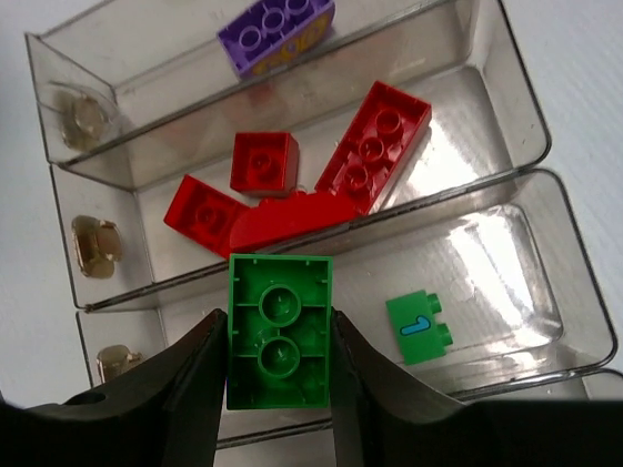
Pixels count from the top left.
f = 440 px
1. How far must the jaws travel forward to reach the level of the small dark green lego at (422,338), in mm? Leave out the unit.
21
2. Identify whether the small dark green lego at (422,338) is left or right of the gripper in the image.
right
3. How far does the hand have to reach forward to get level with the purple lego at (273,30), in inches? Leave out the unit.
6.8
